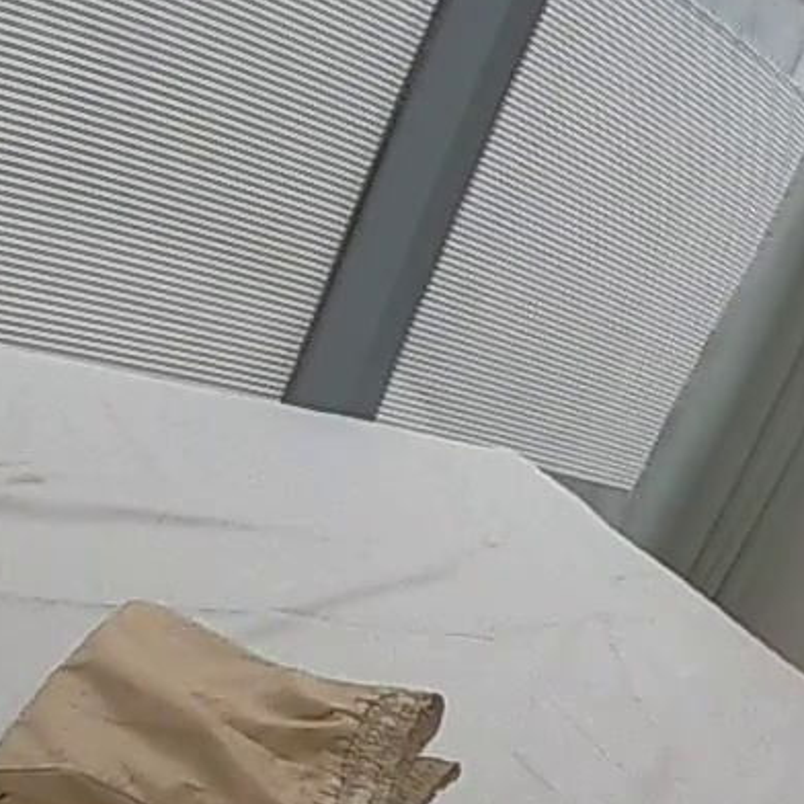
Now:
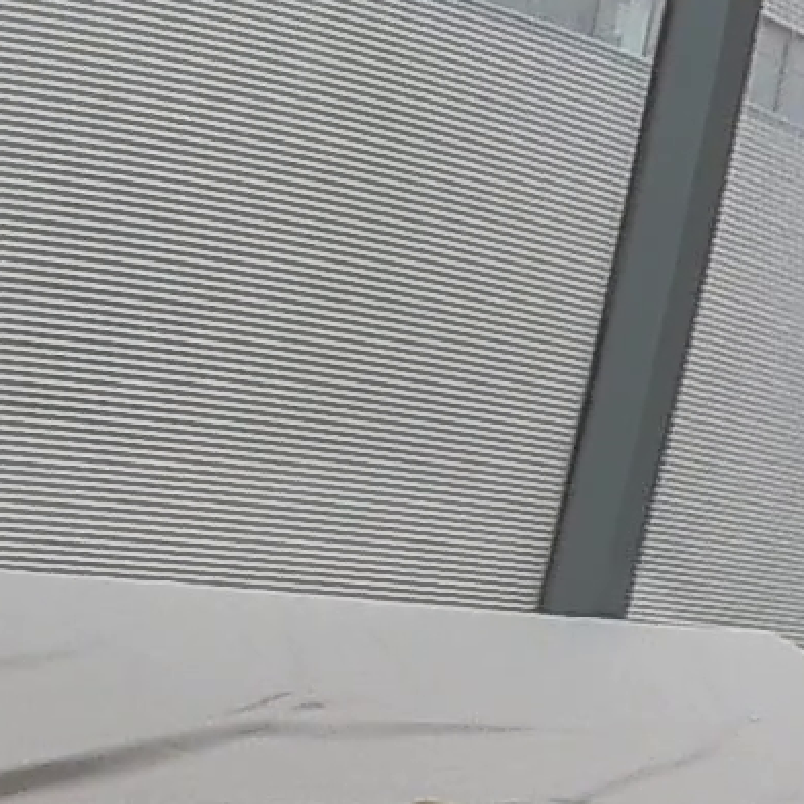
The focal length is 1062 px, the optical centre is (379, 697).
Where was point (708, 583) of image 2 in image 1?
[461, 396]
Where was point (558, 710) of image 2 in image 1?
[295, 511]
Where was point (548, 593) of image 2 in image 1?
[297, 385]
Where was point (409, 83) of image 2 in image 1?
out of view
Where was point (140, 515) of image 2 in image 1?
out of view
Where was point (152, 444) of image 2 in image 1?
out of view
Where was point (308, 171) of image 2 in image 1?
out of view
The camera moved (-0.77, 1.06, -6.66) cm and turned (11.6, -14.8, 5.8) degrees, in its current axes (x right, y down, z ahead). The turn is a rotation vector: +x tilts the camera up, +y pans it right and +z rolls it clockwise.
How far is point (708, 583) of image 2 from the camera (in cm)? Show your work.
Match in image 1: (461, 396)
Lens distortion: too large to triangulate
Depth by eye: about 183.2 cm
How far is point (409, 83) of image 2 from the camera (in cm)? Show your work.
Match in image 1: out of view, so can't triangulate
Depth by eye: about 143.3 cm
